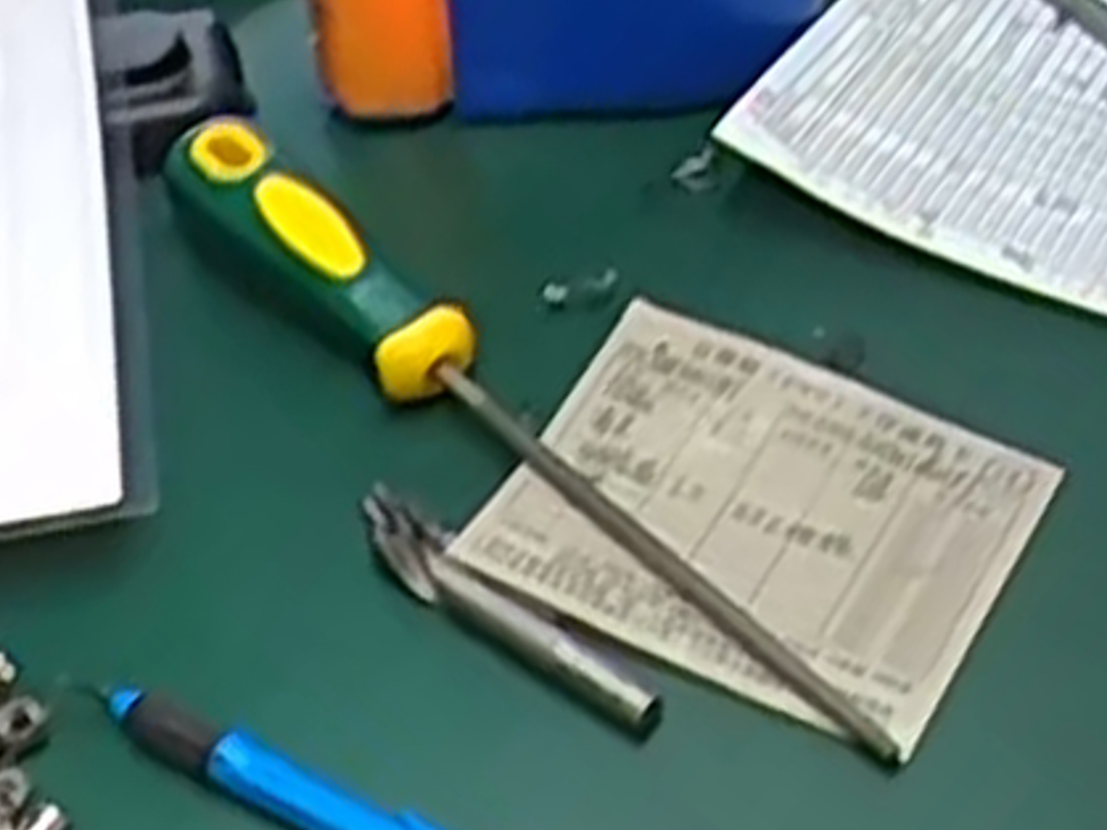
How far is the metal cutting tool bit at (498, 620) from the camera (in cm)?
44.4
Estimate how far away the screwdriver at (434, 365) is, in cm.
47.2
